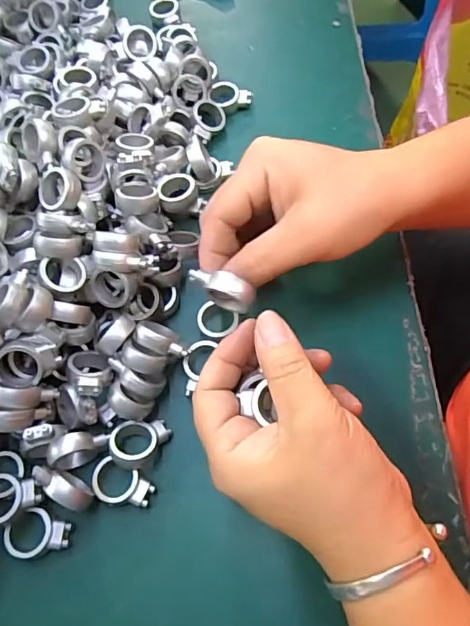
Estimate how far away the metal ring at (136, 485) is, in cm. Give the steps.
Edge pixels: (92, 473), (149, 502)
Physical size ≈ 3.5 cm
Size in pixels = √((149 - 92)² + (502 - 473)²) = 64 px
Focal length ≈ 490 px
Distance = focal length · physical size / size in pixels = 490 · 3.5 / 64 = 26.8 cm
